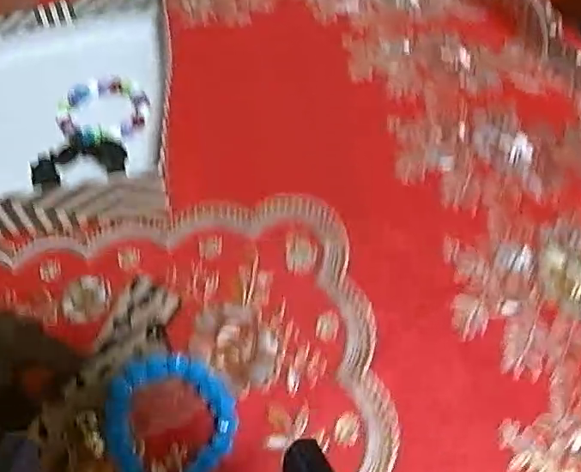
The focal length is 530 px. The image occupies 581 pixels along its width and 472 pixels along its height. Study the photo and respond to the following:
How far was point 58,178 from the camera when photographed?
0.299 metres

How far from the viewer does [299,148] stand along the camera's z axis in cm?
33.2

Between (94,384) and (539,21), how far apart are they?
0.454 m

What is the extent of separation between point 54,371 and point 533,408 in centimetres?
23.5

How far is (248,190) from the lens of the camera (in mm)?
309

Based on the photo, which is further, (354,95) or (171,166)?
(354,95)

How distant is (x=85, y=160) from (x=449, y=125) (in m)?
0.246

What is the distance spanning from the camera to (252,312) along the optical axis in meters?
0.259

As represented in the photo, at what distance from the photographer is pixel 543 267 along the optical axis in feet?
0.939

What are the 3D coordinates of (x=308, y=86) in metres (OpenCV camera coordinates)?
(0.017, -0.108, 0.373)

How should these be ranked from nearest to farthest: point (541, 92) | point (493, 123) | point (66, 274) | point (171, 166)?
point (66, 274)
point (171, 166)
point (493, 123)
point (541, 92)

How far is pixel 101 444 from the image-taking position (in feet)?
0.668

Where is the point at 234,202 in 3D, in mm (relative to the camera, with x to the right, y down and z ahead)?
(-32, -20, 303)

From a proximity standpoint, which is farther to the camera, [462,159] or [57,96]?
[57,96]

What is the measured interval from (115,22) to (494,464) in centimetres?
42.6

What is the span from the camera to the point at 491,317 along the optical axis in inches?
10.39

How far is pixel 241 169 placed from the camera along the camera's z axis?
319 mm

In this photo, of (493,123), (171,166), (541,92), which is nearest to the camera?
(171,166)

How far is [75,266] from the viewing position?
272 millimetres

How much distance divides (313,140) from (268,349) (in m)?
0.149

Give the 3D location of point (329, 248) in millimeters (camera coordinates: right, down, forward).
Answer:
(21, 6, 285)

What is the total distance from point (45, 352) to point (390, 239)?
0.191m

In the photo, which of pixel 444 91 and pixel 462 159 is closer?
pixel 462 159
